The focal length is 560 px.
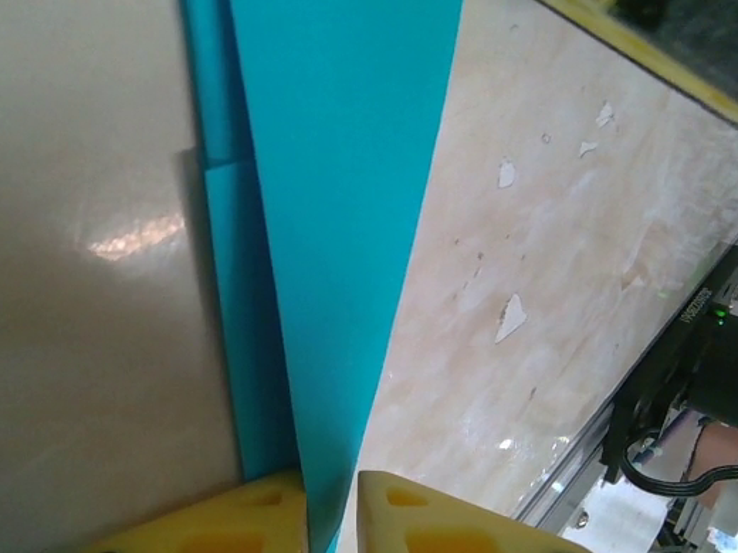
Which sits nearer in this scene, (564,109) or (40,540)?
(40,540)

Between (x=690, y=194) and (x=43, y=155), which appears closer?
(x=43, y=155)

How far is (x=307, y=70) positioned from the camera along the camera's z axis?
0.067 meters

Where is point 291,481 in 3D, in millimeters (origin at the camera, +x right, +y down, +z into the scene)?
(-12, 31, 83)

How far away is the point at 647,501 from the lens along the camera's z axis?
1.769ft

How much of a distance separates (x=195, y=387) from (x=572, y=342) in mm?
151

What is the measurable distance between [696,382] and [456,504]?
305mm

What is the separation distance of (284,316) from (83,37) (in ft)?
0.130

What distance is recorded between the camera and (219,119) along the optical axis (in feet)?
0.200

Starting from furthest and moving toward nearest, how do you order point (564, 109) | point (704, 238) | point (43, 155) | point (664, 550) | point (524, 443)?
1. point (664, 550)
2. point (704, 238)
3. point (524, 443)
4. point (564, 109)
5. point (43, 155)

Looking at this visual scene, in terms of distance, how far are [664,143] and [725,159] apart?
0.357 feet

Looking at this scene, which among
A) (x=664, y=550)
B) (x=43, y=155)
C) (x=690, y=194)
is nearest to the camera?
(x=43, y=155)

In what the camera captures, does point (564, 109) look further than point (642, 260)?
No

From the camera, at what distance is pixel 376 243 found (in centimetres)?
8.6

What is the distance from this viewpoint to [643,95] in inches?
6.44

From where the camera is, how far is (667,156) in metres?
0.203

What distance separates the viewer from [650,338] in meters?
0.293

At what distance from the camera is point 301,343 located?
78 millimetres

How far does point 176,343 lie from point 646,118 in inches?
6.24

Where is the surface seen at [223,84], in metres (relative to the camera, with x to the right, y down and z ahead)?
(-0.016, -0.021, 0.060)

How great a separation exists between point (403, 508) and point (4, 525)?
49 mm

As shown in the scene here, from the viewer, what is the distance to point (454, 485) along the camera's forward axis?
0.156 metres

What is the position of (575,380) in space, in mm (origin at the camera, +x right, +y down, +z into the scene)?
(77, 39, 212)
